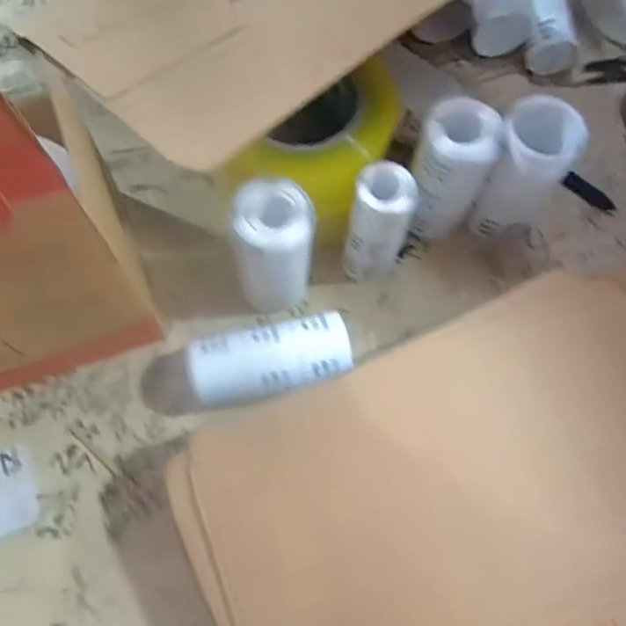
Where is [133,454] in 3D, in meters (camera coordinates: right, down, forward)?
(-0.113, 0.089, 0.357)

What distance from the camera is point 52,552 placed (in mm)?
333

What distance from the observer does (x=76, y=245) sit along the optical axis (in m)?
0.26

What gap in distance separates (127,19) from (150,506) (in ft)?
1.13

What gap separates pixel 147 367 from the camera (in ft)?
1.24

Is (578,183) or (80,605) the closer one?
(80,605)

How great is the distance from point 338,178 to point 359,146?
2.5 cm

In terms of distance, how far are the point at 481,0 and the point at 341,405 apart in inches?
14.00

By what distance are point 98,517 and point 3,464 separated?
7.0cm

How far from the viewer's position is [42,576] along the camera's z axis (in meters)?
0.33

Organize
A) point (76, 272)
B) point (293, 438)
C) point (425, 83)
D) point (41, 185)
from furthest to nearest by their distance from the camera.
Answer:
point (425, 83)
point (293, 438)
point (76, 272)
point (41, 185)

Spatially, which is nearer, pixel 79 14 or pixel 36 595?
pixel 36 595

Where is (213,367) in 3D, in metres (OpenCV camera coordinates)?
(-0.060, 0.033, 0.339)

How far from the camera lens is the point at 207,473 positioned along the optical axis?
306 millimetres

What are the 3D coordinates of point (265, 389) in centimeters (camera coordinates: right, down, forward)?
(-2.9, 4.7, 34.4)

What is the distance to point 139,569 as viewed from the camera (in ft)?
1.09

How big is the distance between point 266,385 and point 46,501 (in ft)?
0.50

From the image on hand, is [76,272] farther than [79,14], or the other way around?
[79,14]

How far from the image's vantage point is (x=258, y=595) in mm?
294

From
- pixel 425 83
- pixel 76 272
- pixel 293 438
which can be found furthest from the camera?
pixel 425 83

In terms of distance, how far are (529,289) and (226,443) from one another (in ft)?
0.67

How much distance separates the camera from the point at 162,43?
38.6 centimetres

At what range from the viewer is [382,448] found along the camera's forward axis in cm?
32.5
